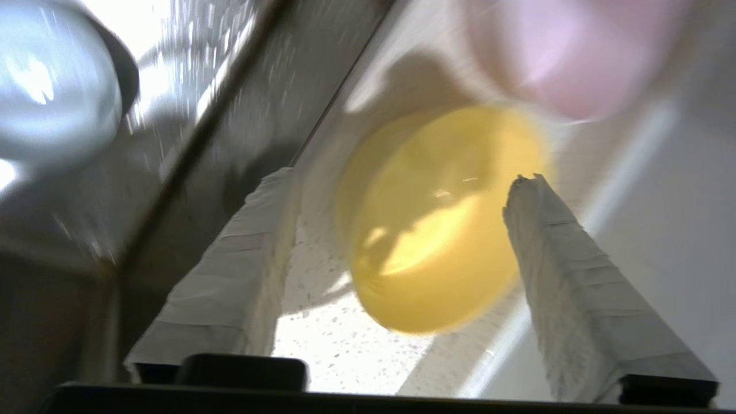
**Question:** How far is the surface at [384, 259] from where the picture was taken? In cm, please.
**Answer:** It's about 21.8 cm away.

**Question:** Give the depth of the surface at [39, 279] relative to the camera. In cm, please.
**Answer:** Roughly 31.0 cm from the viewpoint.

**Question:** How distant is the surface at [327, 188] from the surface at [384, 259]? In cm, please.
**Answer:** It's about 5.3 cm.

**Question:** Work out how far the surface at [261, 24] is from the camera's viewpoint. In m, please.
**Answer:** 0.346 m from the camera.

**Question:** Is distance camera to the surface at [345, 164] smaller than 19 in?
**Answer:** yes

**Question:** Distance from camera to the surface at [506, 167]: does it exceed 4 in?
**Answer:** yes

